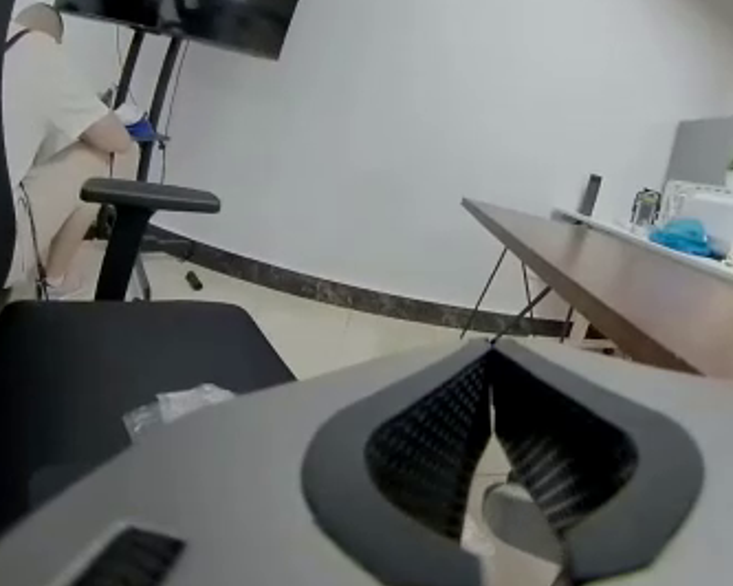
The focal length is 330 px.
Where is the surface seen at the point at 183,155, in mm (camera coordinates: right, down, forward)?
(-873, -559, 1453)

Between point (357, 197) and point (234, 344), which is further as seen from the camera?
point (357, 197)

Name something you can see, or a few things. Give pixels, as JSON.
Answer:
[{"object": "stand", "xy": [159, 102]}, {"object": "bag", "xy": [174, 404]}]

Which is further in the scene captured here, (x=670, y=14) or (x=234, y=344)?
(x=670, y=14)

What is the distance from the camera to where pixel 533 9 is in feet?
3.290

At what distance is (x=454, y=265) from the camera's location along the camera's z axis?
61.09 inches

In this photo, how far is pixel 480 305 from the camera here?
1629 millimetres

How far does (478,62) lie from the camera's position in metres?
1.152

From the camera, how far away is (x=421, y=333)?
1.584 metres

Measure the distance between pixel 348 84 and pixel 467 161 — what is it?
0.634 m

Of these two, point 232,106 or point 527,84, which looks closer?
point 527,84

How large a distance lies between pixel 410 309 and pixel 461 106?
98.5 cm

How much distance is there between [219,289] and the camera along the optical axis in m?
1.520

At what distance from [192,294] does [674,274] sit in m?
1.615

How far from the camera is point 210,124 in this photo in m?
1.387

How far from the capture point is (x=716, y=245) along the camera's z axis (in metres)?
0.662

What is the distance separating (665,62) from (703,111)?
42.4 centimetres

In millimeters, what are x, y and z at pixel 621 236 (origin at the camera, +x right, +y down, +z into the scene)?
(855, -140, 908)
